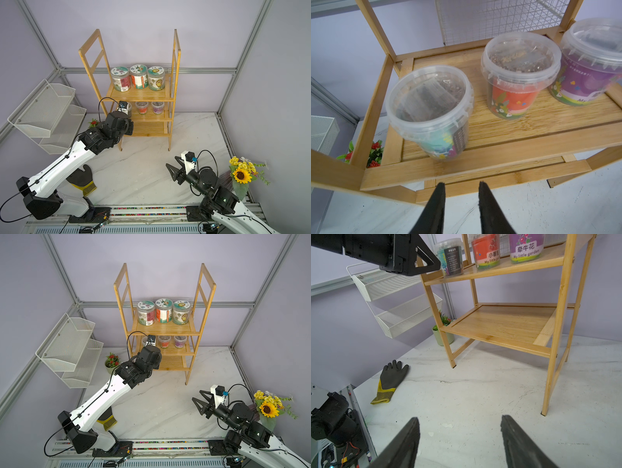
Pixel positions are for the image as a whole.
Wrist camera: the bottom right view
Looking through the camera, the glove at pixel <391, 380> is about 55 cm away.
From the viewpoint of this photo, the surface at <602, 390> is 36 cm away.
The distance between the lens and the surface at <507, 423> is 9 cm.
